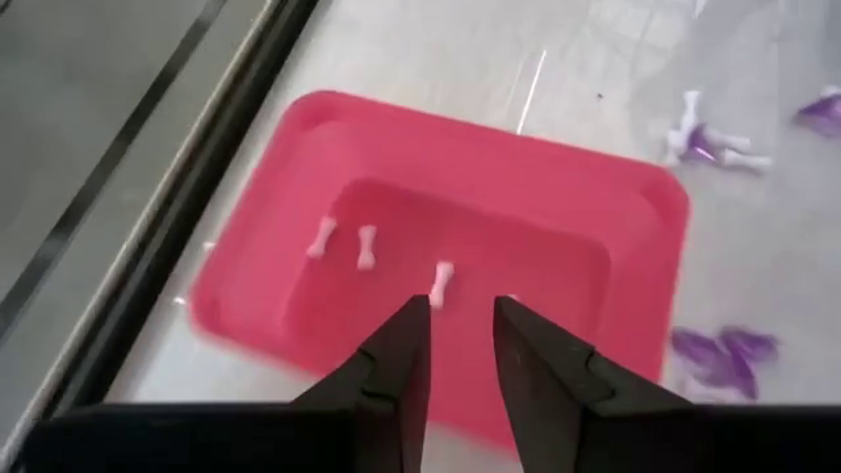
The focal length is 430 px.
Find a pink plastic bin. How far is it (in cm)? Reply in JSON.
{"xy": [553, 218], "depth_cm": 22.9}
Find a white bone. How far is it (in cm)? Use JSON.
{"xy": [317, 248], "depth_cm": 24.2}
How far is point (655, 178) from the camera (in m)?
0.174
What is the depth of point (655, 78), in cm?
26.6
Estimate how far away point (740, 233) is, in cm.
22.6
